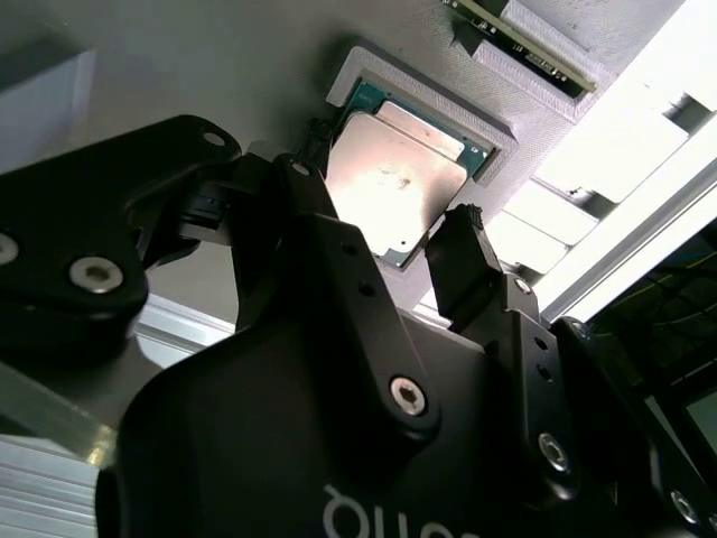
Question: How far apart, point to point, are the surface at <534, 167> and the surface at <141, 36> in meters? Reply in plain English.
Answer: About 0.131 meters.

Question: Checking: how far is the surface at <352, 128> from my camera right now in meters? Reply in plain English.
Answer: About 0.131 meters.

Question: Kindly provide the distance between the surface at <80, 131> and the surface at <215, 101>. I need it in meters. Reply in plain English.
Answer: It comes to 0.049 meters.

Question: Estimate the distance between the camera and the surface at <463, 25>. I need it in meters. Reply in plain English.
Answer: Maybe 0.124 meters.

Question: What's the distance to the surface at <80, 131> from the camera position in meters? Reply in plain English.
Answer: Estimated at 0.148 meters.

Question: What depth does the camera see the surface at <215, 101> at in meters? Reply in plain English.
Answer: Approximately 0.141 meters.

Question: What's the distance from my viewpoint to the surface at <534, 167> in meters? Reply in plain English.
Answer: Roughly 0.152 meters from the viewpoint.

